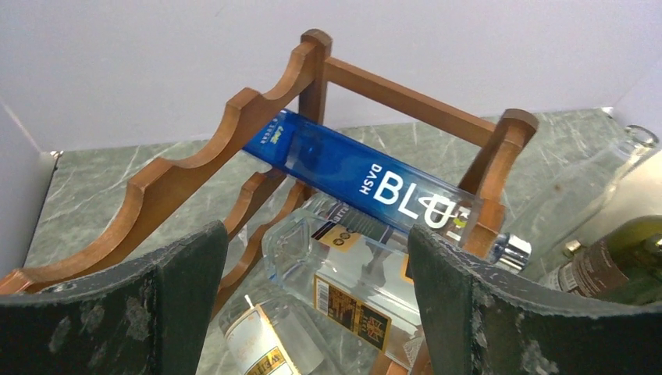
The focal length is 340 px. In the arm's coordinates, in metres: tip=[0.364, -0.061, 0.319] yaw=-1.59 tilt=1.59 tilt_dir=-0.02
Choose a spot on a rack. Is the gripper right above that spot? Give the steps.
Rack: at (169, 180)
Going straight down, the gripper lands: below the picture
Gap right in the picture ≈ -0.098 m
Gap up in the picture ≈ 0.066 m
Picture right, in the arm's axes = (cos(yaw), sin(yaw)) = (cos(-1.59), sin(-1.59)) = (-0.019, -1.000)
Picture up, in the arm's axes = (-sin(yaw), cos(yaw)) = (1.000, -0.019)
Move = gap right × picture right + gap up × picture up = -0.098 × (-0.019, -1.000) + 0.066 × (1.000, -0.019) = (0.068, 0.097) m
Target = tip + move = (0.364, -0.061) + (0.068, 0.097) = (0.432, 0.036) m
Length of the move = √(0.068² + 0.097²) = 0.118 m
Lined up (within 0.02 m)? 0.118 ≥ 0.02, so no
